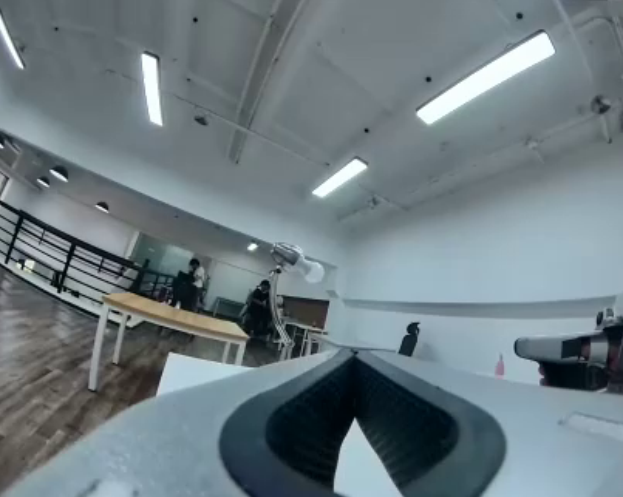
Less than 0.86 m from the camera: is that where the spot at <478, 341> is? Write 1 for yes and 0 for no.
0
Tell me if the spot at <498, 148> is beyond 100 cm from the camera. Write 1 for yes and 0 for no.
1
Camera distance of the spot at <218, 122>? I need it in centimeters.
340.8 cm
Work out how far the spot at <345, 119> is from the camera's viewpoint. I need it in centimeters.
266.5 cm
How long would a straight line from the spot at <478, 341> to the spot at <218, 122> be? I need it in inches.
184.4 in
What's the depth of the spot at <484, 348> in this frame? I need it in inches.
76.0 in
